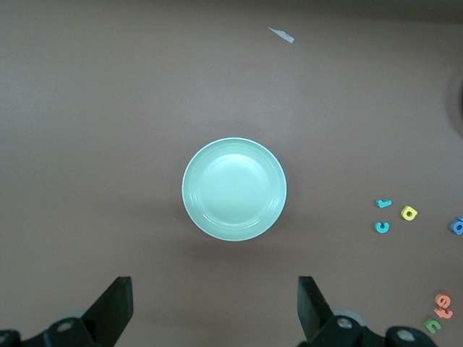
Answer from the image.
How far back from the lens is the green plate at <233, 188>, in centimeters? 54.9 centimeters.
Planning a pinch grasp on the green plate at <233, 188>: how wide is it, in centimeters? 19.8 centimeters.
